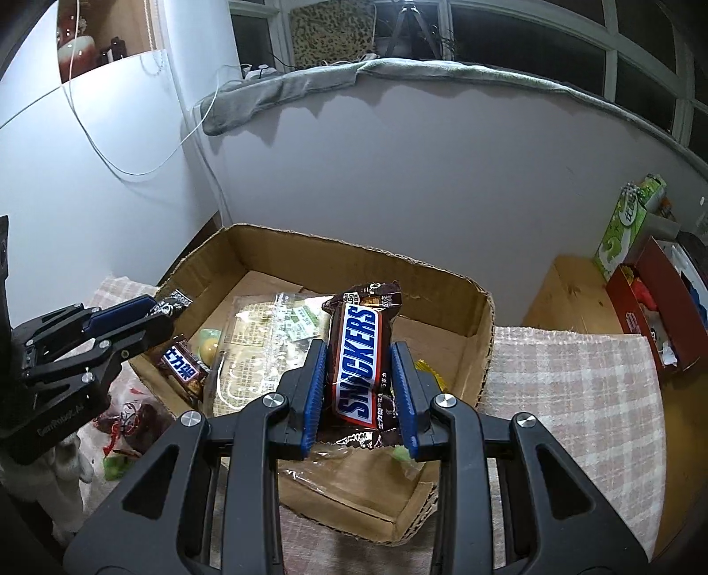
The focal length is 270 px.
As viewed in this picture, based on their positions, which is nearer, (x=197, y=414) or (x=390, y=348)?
(x=197, y=414)

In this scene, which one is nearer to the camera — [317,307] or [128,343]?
[128,343]

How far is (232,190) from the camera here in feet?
2.187

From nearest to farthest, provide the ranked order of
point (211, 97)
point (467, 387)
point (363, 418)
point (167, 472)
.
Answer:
point (167, 472), point (363, 418), point (467, 387), point (211, 97)

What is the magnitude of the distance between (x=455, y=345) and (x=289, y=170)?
557 mm

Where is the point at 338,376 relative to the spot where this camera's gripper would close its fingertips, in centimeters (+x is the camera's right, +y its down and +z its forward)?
(-0.8, 0.2, -2.6)

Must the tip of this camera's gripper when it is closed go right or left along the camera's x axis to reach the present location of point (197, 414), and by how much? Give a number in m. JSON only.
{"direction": "left", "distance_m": 0.049}

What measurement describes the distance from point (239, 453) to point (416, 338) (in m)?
0.177

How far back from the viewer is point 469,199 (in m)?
0.559

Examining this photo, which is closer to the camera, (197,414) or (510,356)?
(197,414)

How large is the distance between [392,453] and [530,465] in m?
0.127

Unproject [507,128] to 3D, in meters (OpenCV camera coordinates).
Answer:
(0.306, -0.303, 0.424)

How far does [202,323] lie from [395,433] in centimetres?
23.5

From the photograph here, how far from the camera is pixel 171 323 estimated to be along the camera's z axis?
0.452ft

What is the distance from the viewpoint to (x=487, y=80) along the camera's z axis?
36.8cm

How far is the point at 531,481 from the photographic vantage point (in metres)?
0.042

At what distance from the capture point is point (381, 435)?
0.310ft

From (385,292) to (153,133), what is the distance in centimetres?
65.6

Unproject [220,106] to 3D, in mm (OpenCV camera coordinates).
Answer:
(-317, -405, 487)

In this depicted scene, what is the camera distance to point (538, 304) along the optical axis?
694 mm

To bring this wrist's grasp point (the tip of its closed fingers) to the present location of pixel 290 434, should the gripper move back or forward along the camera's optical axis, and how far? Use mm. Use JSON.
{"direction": "back", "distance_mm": 61}

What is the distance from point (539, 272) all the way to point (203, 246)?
0.794 meters

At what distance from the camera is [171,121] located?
47.0 cm

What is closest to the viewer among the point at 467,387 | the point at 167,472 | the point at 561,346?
the point at 167,472

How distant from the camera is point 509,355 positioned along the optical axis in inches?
7.68

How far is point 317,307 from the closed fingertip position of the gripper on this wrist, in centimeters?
8.1

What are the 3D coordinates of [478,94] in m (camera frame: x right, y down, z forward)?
(0.235, -0.354, 0.395)
